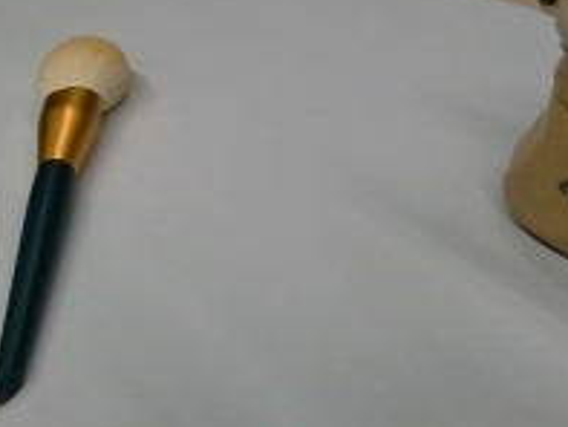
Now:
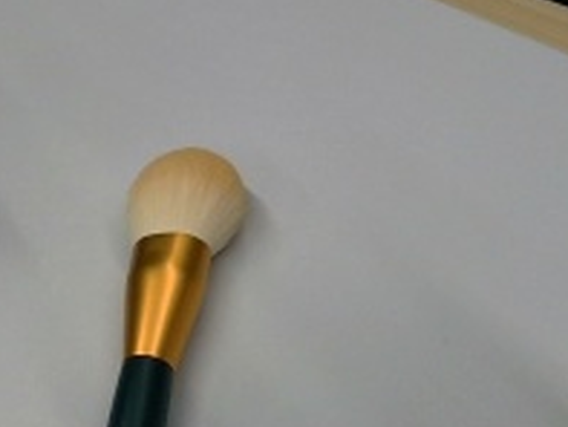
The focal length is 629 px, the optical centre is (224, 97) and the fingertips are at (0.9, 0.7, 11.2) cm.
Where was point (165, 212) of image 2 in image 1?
[65, 74]
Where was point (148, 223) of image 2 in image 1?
[52, 83]
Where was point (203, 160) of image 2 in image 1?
[94, 41]
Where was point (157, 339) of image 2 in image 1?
[61, 148]
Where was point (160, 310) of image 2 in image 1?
[62, 131]
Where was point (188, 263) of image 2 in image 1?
[84, 105]
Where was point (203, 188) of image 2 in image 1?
[93, 57]
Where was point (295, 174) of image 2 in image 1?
[172, 59]
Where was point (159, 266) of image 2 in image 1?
[61, 107]
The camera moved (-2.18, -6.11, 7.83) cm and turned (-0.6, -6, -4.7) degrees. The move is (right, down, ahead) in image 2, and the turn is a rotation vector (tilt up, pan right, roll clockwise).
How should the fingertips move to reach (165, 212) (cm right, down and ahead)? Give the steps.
In image 1: (65, 74)
Lens distortion: small
Corrected for the turn = (65, 74) rotated by (0.6, 6, 4.7) degrees = (136, 58)
Disparity in y = 58 - 212 = -154 px
Pixels from centre = 58 - 97 = -39 px
Depth = (focal length * move down - pixels from centre * move ahead) / disparity = (629 * (-6.11) - (-39) * 7.83) / (-154) = (-3843.19 - (-305.37)) / (-154) = -3537.82 / (-154) = 23.0 cm
Right of the camera = (x - centre x) * depth / focal length = (165 - 224) * 23.0 / 629 = -2.2 cm
Down from the camera = (y - centre y) * depth / focal length = (212 - 97) * 23.0 / 629 = 4.2 cm
From the fingertips = (right, down, depth) - fingertips = (-2.2, 4.2, 23.0) - (0.9, 0.7, 11.2) = (-3.1, 3.5, 11.8) cm
Is that point where the fingertips would close? no
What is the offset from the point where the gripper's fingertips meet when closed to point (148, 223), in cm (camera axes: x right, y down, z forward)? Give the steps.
In image 1: (52, 83)
Lens distortion: small
Corrected for the turn = (52, 83) rotated by (0.6, 6, 4.7) degrees = (123, 66)
Disparity in y = 66 - 223 = -157 px
Pixels from centre = 66 - 97 = -31 px
Depth = (focal length * move down - pixels from centre * move ahead) / disparity = (629 * (-6.11) - (-31) * 7.83) / (-157) = (-3843.19 - (-242.73)) / (-157) = -3600.46 / (-157) = 22.9 cm
Right of the camera = (x - centre x) * depth / focal length = (148 - 224) * 22.9 / 629 = -2.8 cm
Down from the camera = (y - centre y) * depth / focal length = (223 - 97) * 22.9 / 629 = 4.6 cm
From the fingertips = (right, down, depth) - fingertips = (-2.8, 4.6, 22.9) - (0.9, 0.7, 11.2) = (-3.7, 3.9, 11.7) cm
Is that point where the fingertips would close? no
